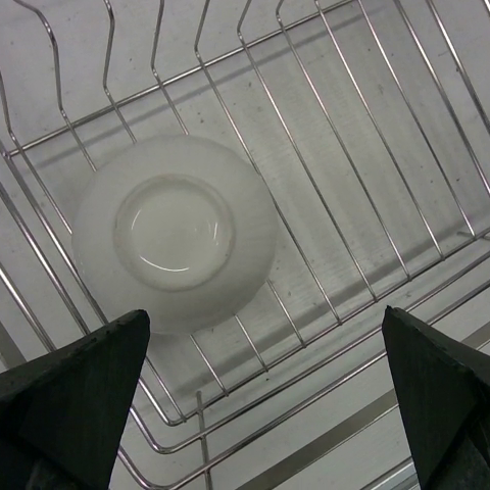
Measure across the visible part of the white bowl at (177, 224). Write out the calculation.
Actual size ≈ 10.0 cm
Opposite edges: (82, 202), (269, 266)
Size in the image = √((269 - 82)² + (266 - 202)²) = 198 px
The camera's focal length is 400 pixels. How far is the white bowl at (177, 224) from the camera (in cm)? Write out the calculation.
Depth = focal length × actual size / size in the image = 400 × 10.0 / 198 = 20.2 cm
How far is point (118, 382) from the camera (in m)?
0.120
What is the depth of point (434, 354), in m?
0.102
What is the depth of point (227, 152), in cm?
21.7
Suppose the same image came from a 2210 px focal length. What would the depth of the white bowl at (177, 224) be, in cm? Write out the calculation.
Depth = focal length × actual size / size in the image = 2210 × 10.0 / 198 = 111.6 cm
